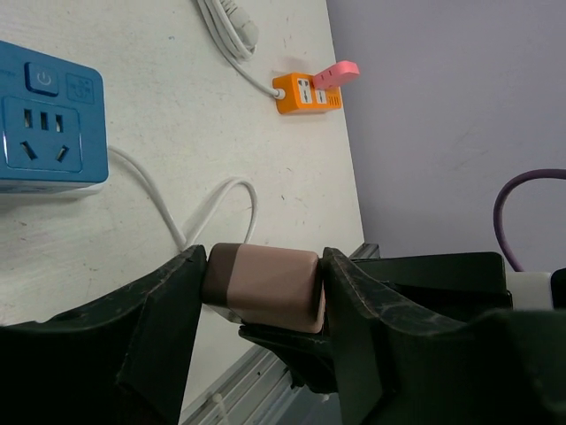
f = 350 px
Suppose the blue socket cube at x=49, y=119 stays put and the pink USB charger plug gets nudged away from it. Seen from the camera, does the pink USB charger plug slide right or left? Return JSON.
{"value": "right"}
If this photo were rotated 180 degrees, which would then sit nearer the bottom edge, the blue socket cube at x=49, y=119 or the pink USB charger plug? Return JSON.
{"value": "the blue socket cube"}
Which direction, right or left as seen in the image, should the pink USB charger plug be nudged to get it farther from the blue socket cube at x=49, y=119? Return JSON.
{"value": "right"}
